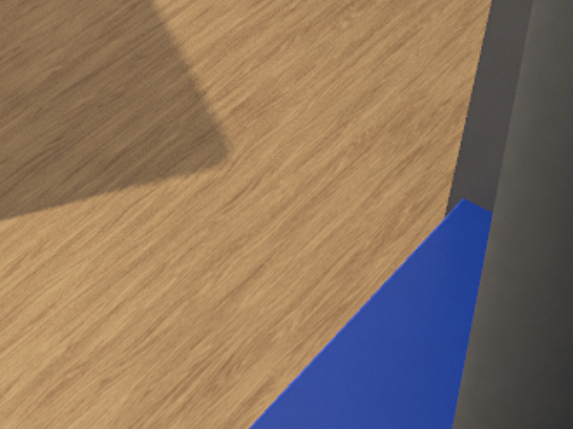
(1) distance camera point (14, 30)
I need it in millimeters.
Solution: 2230 millimetres
(2) How far are point (549, 414) and point (452, 353) from each other (millimeters)?
Solution: 411 millimetres
(3) Which is nearest the camera out of point (490, 367) and point (452, 353)?
Solution: point (490, 367)
(4) Point (480, 403) further away than point (23, 153)?
Solution: no
(5) If I drew a straight line from point (23, 153) to point (14, 30), how long would it be (millimeters)?
Solution: 322 millimetres
(6) distance from point (490, 367) to point (480, 403) (millimeters)?
Solution: 17 millimetres
